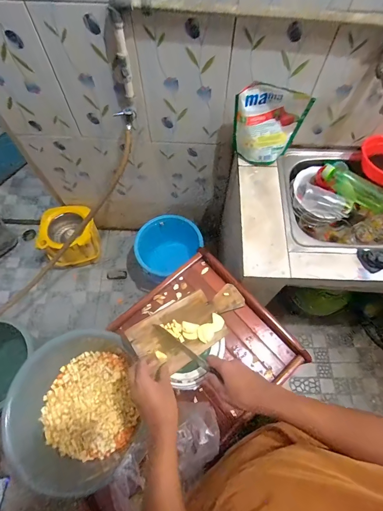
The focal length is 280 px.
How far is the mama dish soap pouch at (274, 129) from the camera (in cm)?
83.3
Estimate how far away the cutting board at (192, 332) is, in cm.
60.6
